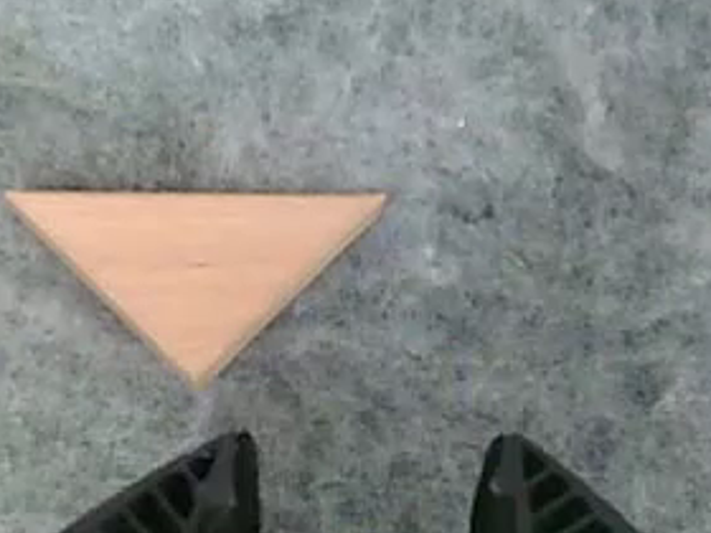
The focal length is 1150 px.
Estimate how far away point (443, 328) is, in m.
0.157
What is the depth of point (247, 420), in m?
0.151
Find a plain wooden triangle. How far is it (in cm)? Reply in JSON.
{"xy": [194, 262], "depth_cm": 14.6}
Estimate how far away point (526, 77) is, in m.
0.165
